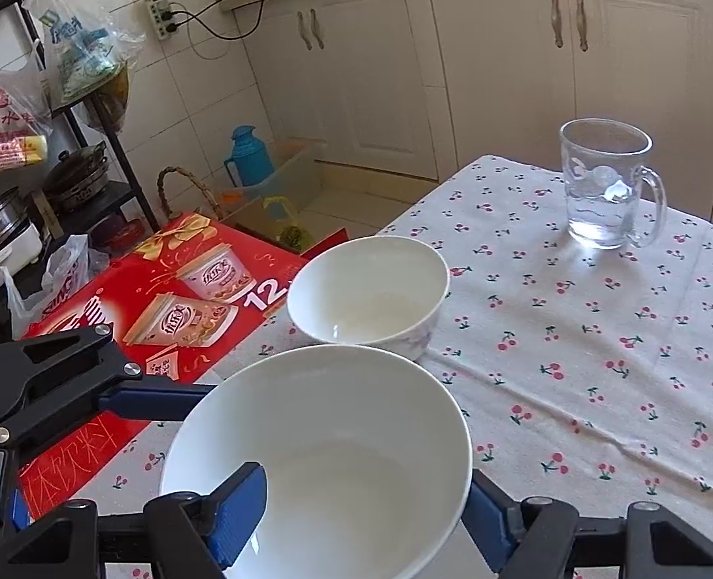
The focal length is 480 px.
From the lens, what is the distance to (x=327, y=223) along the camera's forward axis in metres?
1.66

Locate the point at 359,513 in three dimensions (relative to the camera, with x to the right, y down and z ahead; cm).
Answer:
(0.1, 7.6, 15.3)

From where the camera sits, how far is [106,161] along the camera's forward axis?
1303 mm

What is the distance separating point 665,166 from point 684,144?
82 mm

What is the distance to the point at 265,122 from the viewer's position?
1863 millimetres

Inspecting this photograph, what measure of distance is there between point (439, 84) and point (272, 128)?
83.9 centimetres

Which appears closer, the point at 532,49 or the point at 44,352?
the point at 44,352

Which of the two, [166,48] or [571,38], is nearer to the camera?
[571,38]

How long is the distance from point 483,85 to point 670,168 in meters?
0.52

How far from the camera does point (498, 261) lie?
405 mm

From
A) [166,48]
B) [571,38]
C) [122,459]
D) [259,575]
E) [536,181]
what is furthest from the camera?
[166,48]

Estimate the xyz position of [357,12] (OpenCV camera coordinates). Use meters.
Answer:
(0.000, -0.828, 1.281)

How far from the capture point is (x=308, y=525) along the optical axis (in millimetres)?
152

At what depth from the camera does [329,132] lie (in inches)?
67.18

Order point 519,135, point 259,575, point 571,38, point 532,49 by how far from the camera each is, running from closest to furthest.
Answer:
point 259,575
point 571,38
point 532,49
point 519,135

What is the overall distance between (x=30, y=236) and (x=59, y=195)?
229 millimetres

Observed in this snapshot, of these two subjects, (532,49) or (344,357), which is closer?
(344,357)

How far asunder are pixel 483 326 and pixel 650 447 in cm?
15.0

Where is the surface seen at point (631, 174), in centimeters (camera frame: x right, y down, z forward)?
(21.5, -9.9, 33.6)

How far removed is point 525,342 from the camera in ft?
1.08

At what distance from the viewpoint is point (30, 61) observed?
886 mm

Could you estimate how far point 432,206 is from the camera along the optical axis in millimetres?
494

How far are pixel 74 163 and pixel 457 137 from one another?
110.7 centimetres
